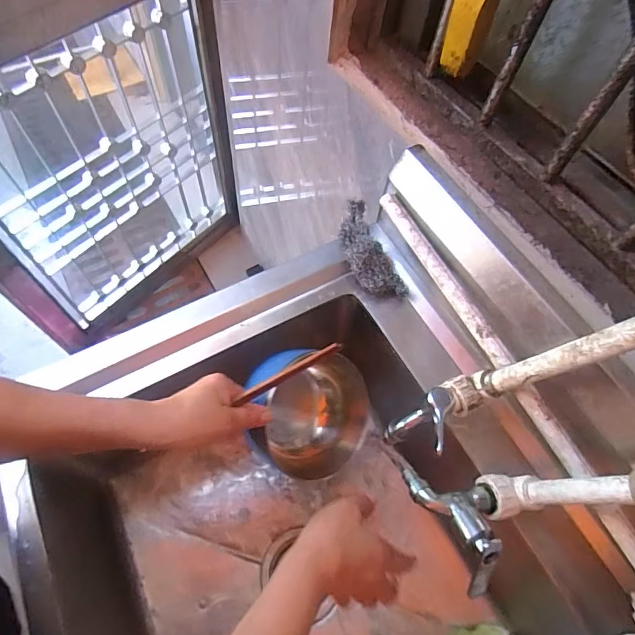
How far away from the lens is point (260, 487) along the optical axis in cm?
67.6

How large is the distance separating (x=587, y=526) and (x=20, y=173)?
1057 mm

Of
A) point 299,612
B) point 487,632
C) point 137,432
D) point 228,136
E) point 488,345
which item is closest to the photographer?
point 299,612

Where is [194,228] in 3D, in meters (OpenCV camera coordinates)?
(-0.391, -0.285, 1.380)

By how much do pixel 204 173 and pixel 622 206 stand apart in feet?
3.488

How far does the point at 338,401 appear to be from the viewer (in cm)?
52.7

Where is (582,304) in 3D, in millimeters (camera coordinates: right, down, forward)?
(270, -15, 459)

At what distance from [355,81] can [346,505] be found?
53.0cm

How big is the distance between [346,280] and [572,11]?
0.381 meters

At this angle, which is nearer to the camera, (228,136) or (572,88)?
(572,88)

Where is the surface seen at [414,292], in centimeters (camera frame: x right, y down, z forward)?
(12.5, -3.5, 57.9)

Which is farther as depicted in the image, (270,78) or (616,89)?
(270,78)

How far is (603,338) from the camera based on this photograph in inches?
12.85

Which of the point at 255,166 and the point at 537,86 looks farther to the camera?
the point at 255,166

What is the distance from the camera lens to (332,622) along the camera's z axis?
0.623 meters

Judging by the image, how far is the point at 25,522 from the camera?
44.3cm

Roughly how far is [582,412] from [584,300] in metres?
0.113

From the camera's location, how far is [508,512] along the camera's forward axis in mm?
445

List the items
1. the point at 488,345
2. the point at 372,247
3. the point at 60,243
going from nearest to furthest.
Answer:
the point at 488,345, the point at 372,247, the point at 60,243

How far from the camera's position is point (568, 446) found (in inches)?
16.86

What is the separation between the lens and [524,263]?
0.449 metres

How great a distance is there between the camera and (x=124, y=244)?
1.467m

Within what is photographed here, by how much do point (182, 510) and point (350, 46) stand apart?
2.360ft
